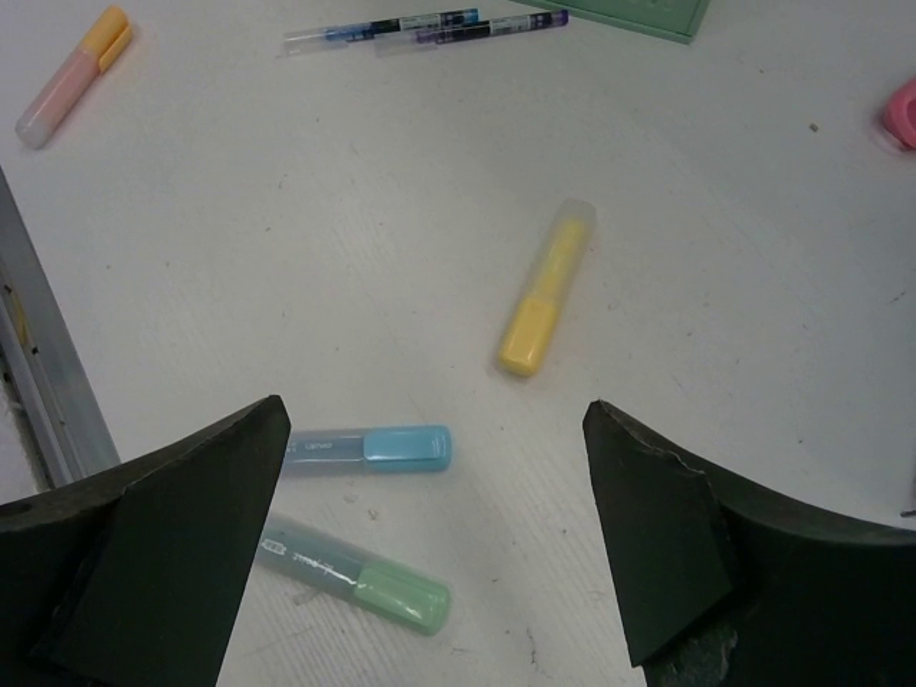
If the arm adds an item to the right end of the row formed by the blue highlighter at x=382, y=450 and the yellow highlighter at x=525, y=339, which one does it go next to, the blue highlighter at x=382, y=450 or the yellow highlighter at x=525, y=339? Answer: the yellow highlighter
Someone faces the lens and wants the green highlighter at x=294, y=550. Starting from the yellow highlighter at x=525, y=339, which way should they reach, their left or right? Answer: right
For someone standing behind the camera and looking the same way, is the green highlighter at x=294, y=550 to their right or left? Answer: left
